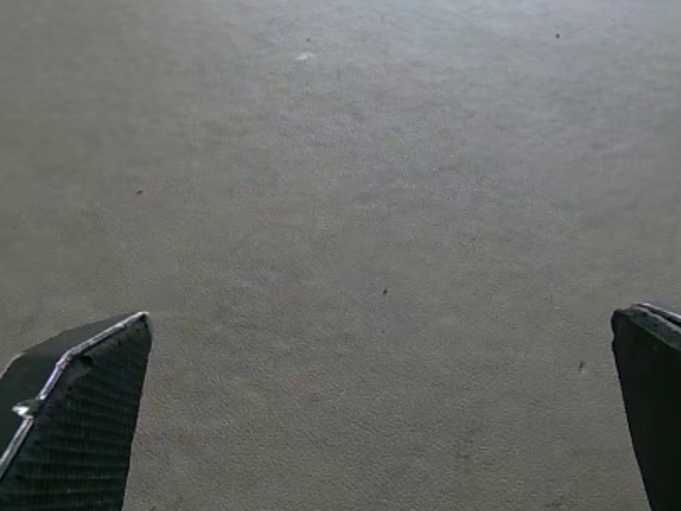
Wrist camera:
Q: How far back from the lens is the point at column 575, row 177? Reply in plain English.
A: I'd estimate 0.163 m.
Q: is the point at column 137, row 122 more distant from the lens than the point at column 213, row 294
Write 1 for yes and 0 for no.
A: 1
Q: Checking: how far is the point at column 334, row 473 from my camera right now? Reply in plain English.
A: Approximately 0.109 m.
